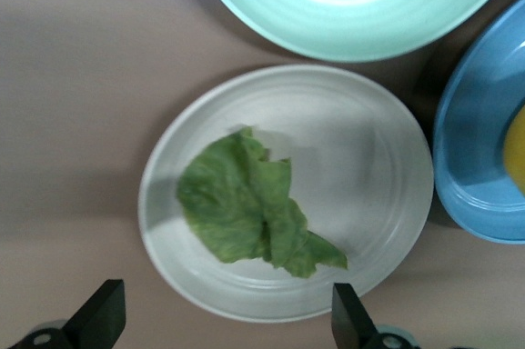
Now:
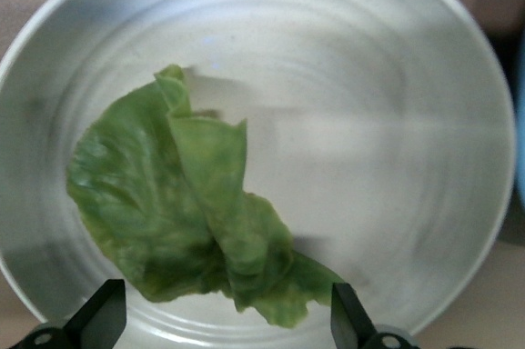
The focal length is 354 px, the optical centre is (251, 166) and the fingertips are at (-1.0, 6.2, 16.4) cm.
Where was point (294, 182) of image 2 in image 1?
[310, 189]
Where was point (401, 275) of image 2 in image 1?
[373, 245]
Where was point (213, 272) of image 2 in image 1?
[261, 244]
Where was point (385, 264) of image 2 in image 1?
[363, 239]
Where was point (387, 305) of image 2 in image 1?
[364, 262]
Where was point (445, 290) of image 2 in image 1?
[399, 253]
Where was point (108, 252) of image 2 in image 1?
[196, 231]
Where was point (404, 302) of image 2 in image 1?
[375, 261]
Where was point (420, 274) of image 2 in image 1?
[384, 244]
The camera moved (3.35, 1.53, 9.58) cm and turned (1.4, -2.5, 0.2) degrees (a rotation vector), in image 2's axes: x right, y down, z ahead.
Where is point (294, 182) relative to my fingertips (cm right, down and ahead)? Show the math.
Same point in image 1: (310, 189)
Lens distortion: small
Without the rotation = (310, 189) rotated by (-1.4, 2.5, -0.2) degrees = (326, 198)
Parallax in x = 326 − 294 = 32 px
Pixels from centre = 326 − 251 = 75 px
Depth = (focal length × move right − pixels from centre × move ahead) / parallax = (354 × 3.35 − 75 × 9.58) / 32 = (1185.9 − 718.5) / 32 = 467.4 / 32 = 14.6 cm
Right of the camera = (x − centre x) × depth / focal length = (294 − 251) × 14.6 / 354 = 1.8 cm
Down from the camera = (y − centre y) × depth / focal length = (182 − 166) × 14.6 / 354 = 0.7 cm
Offset = (right, down, depth) − fingertips = (1.8, 0.7, 14.6) − (-1.0, 6.2, 16.4) = (2.8, -5.5, -1.8) cm
Between the fingers? no
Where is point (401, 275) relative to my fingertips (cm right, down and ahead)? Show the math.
Same point in image 1: (373, 245)
Lens distortion: small
Without the rotation = (373, 245) rotated by (-1.4, 2.5, -0.2) degrees = (392, 255)
Parallax in y = 255 − 275 = -20 px
Pixels from centre = 255 − 166 = 89 px
Depth = (focal length × move down − pixels from centre × move ahead) / parallax = (354 × 1.53 − 89 × 9.58) / (-20) = (541.62 − 852.62) / (-20) = -311 / (-20) = 15.6 cm
Right of the camera = (x − centre x) × depth / focal length = (401 − 251) × 15.6 / 354 = 6.6 cm
Down from the camera = (y − centre y) × depth / focal length = (275 − 166) × 15.6 / 354 = 4.8 cm
Offset = (right, down, depth) − fingertips = (6.6, 4.8, 15.6) − (-1.0, 6.2, 16.4) = (7.6, -1.4, -0.8) cm
Between the fingers? no
